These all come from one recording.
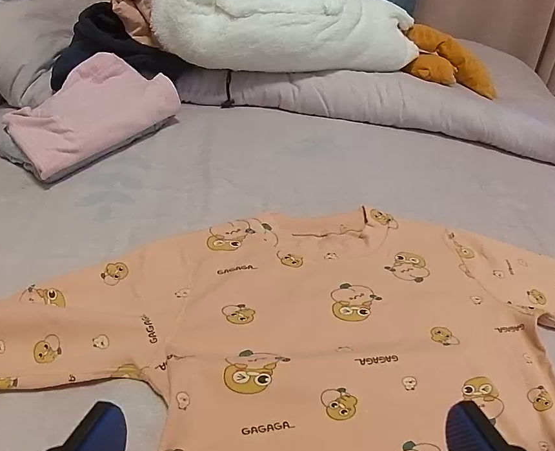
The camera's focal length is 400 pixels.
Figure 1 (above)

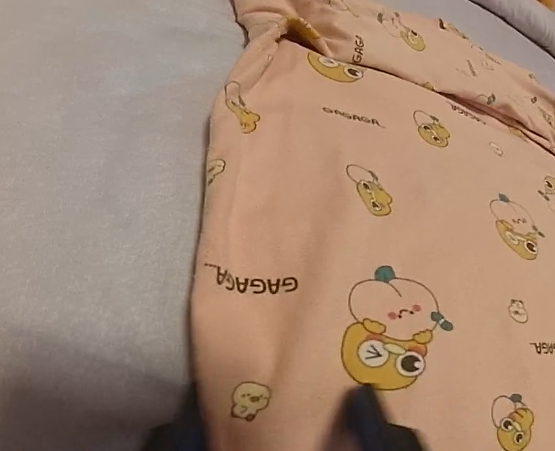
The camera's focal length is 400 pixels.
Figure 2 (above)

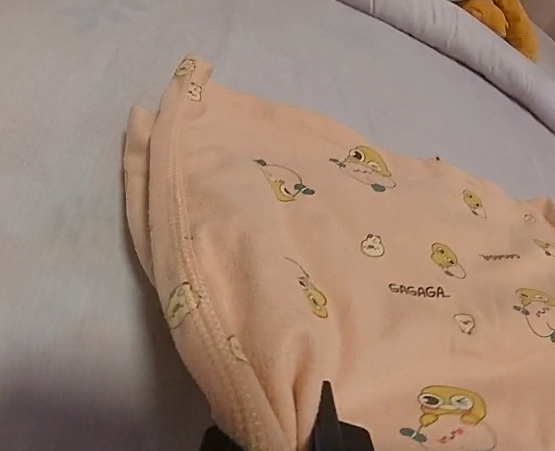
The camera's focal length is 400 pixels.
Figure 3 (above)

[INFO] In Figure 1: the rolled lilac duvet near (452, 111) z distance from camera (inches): 25.8
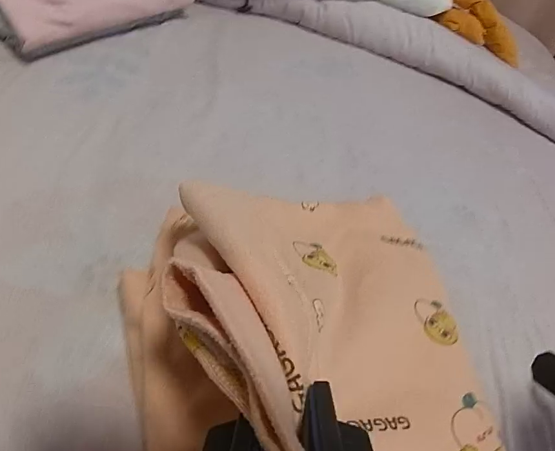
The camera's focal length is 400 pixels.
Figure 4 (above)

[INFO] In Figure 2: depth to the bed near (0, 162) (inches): 5.0
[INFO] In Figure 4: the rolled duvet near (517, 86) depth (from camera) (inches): 23.3
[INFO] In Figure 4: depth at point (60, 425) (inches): 5.7
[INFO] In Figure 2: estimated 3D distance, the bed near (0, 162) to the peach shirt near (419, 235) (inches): 6.9
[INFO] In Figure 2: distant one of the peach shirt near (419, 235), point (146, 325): peach shirt near (419, 235)
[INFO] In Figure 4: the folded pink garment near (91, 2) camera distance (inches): 14.2
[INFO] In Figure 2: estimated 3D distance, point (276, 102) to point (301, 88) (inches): 0.8
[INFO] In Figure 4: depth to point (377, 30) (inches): 22.4
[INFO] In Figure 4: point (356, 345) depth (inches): 6.0
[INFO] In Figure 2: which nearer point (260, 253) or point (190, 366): point (190, 366)
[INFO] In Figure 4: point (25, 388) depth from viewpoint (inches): 5.9
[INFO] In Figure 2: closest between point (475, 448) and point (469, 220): point (475, 448)
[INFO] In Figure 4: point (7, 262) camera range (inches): 7.5
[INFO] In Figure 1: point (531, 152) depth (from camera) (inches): 26.4
